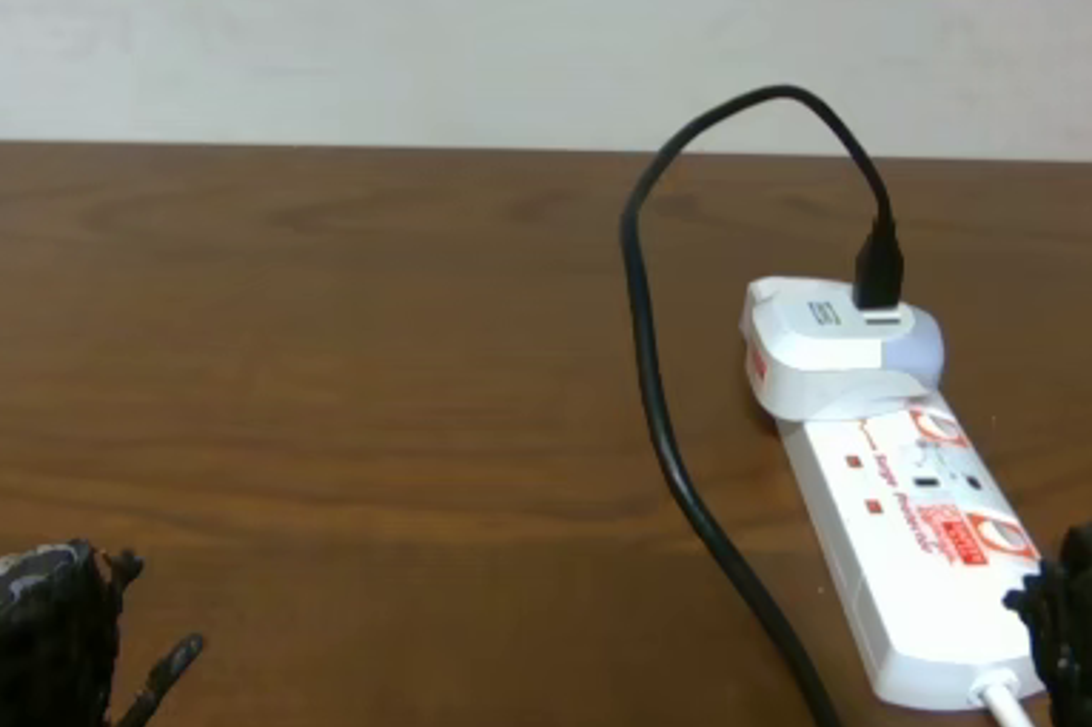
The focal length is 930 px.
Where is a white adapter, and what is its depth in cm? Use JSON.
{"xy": [925, 540], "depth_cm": 28.8}
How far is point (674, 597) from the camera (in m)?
0.298
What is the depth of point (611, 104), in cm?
60.7
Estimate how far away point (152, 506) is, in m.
0.329
